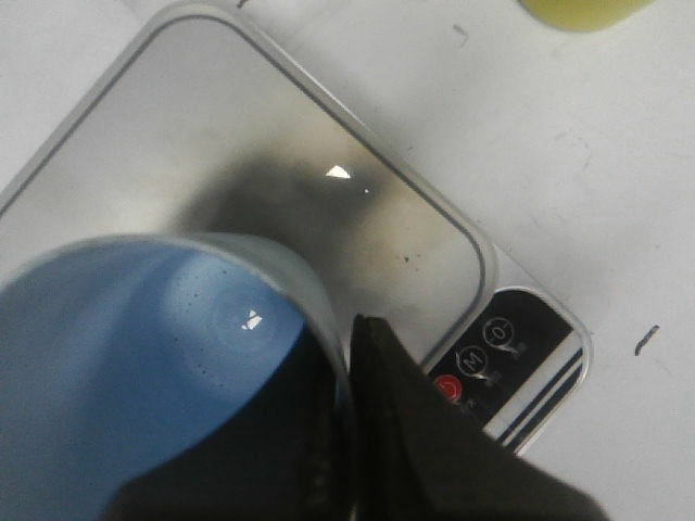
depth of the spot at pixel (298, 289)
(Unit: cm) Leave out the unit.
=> 15.6
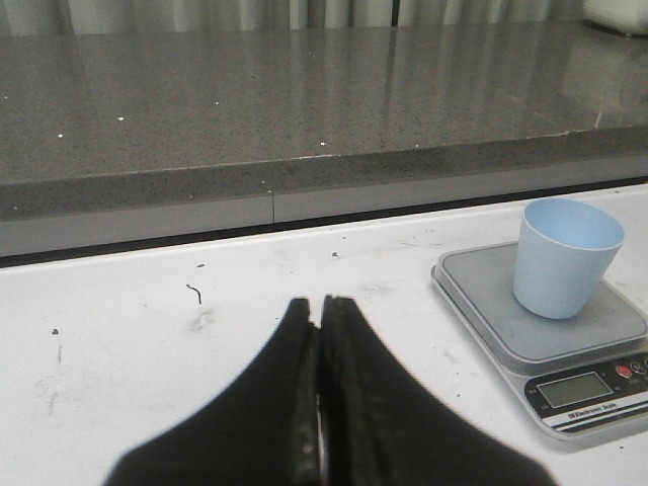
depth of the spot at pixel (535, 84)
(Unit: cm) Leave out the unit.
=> 78.1
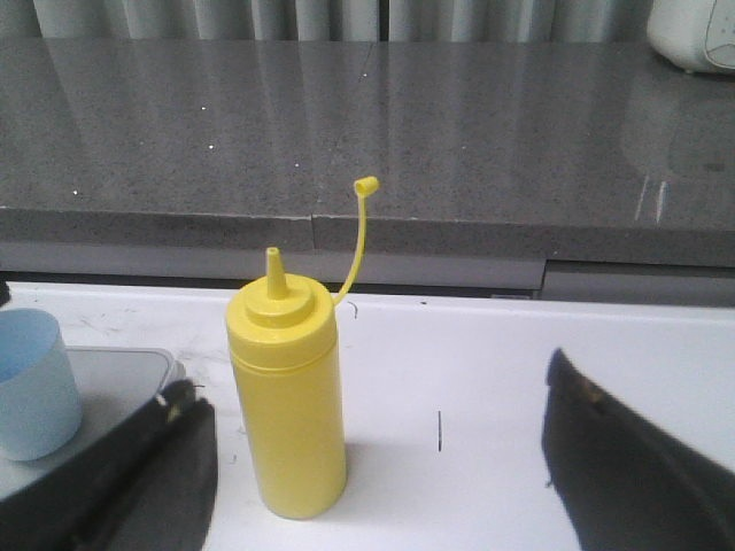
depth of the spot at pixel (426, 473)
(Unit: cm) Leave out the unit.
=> 41.0
